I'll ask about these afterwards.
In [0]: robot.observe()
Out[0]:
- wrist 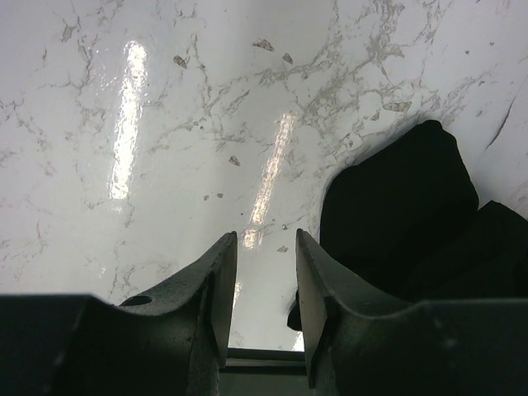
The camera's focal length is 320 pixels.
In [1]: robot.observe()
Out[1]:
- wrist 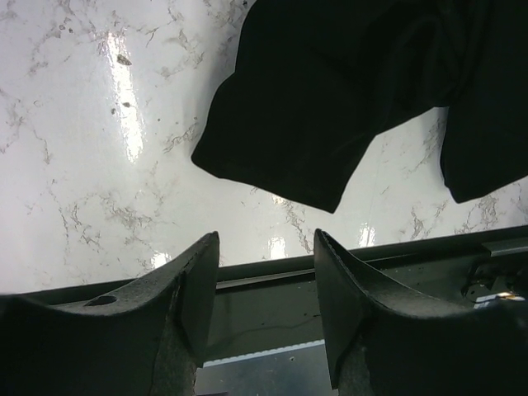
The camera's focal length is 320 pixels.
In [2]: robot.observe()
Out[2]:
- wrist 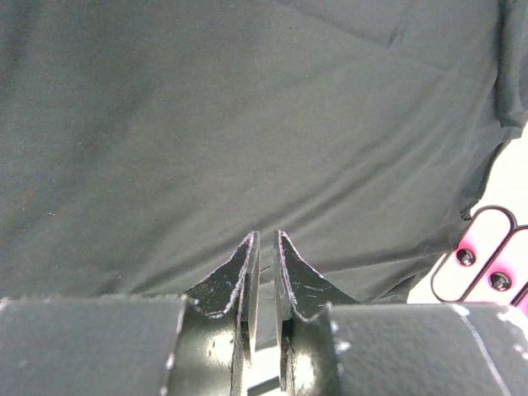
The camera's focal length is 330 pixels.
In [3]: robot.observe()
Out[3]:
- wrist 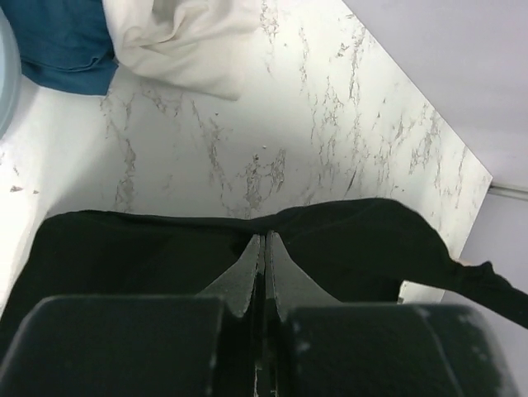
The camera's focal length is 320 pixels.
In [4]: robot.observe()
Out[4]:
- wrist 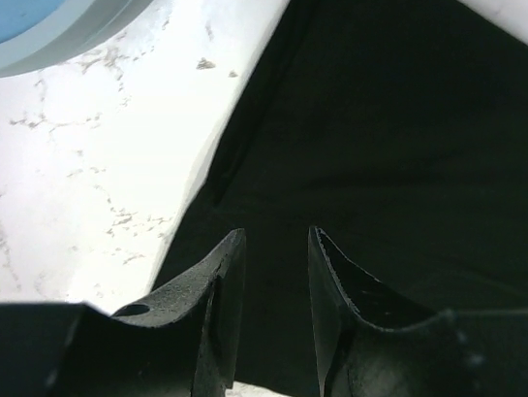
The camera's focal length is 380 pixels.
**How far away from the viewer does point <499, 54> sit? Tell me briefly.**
It's 19.4 centimeters away.

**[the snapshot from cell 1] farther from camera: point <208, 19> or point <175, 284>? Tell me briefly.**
I'd go with point <208, 19>.

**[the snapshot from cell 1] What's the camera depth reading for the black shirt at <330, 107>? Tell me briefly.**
Roughly 25.6 centimeters.

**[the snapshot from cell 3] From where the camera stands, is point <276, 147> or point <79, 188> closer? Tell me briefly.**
Closer: point <79, 188>

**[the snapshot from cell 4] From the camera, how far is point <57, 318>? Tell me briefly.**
Point <57, 318> sits about 3.4 centimeters away.

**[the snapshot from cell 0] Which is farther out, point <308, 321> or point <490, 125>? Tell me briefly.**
Point <490, 125> is deeper.

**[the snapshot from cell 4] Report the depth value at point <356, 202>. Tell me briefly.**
Estimated at 24.6 centimeters.

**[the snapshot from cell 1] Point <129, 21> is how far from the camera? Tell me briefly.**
Maybe 23.6 centimeters.

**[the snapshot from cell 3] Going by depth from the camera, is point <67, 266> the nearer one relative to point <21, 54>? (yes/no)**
no

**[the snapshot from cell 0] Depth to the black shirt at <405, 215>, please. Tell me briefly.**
29.8 centimeters, roughly.

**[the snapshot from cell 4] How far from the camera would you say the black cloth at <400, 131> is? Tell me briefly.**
Around 21.9 centimeters.

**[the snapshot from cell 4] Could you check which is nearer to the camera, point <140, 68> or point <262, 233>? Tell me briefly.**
That would be point <140, 68>.

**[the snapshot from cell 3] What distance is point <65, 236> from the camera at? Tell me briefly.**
Estimated at 30.8 centimeters.

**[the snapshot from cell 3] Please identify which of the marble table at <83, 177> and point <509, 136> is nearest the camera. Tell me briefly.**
The marble table at <83, 177> is in front.

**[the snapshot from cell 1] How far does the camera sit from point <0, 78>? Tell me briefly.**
Roughly 23.6 centimeters.

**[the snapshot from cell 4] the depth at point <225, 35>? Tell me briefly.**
Somewhere near 19.0 centimeters.

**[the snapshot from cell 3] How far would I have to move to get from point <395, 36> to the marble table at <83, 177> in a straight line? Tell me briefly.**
That's roughly 45.4 centimeters.

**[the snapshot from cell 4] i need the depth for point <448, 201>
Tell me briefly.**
Roughly 24.7 centimeters from the viewpoint.

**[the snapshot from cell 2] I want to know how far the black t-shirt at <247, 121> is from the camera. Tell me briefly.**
The camera is 24.3 centimeters from the black t-shirt at <247, 121>.

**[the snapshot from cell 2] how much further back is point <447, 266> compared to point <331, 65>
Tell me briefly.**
Around 32.0 centimeters deeper.

